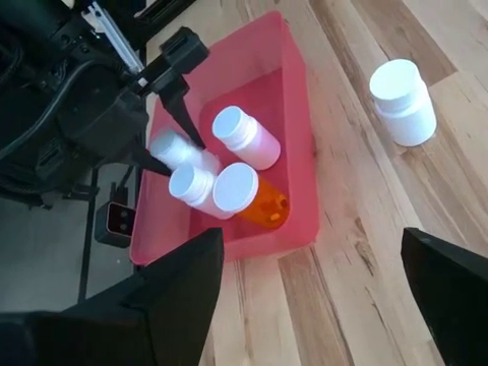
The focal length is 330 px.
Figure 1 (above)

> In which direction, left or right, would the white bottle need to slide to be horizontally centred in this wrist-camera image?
Left
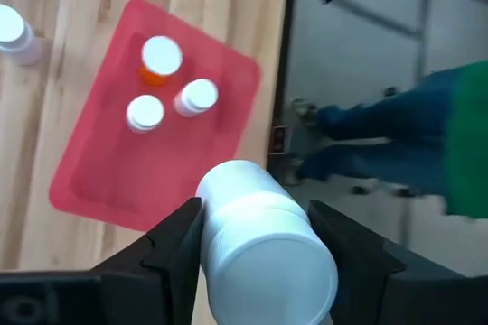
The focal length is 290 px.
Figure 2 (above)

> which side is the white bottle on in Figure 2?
Left
